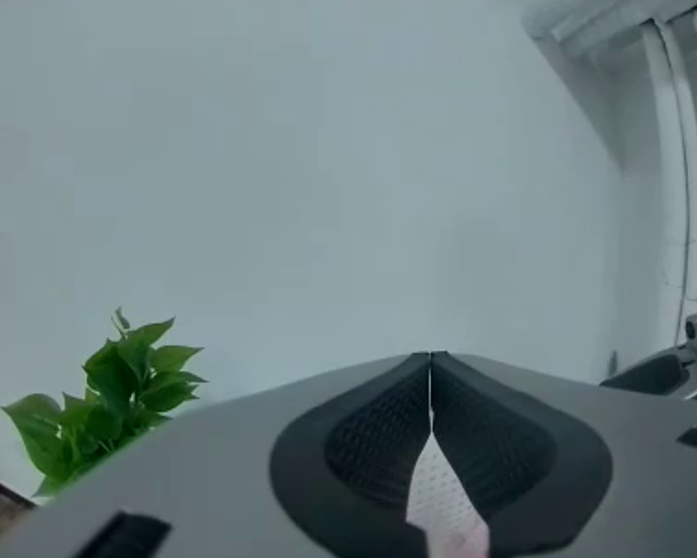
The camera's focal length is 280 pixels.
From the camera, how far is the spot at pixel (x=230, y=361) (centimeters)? 66 cm
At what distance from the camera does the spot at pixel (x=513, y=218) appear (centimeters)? 69 cm
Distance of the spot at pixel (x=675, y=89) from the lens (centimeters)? 32 cm
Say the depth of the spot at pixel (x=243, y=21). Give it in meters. 0.54 m
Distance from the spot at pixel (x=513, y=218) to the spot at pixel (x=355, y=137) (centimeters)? 49 cm
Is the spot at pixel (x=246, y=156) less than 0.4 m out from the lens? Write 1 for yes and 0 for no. 0
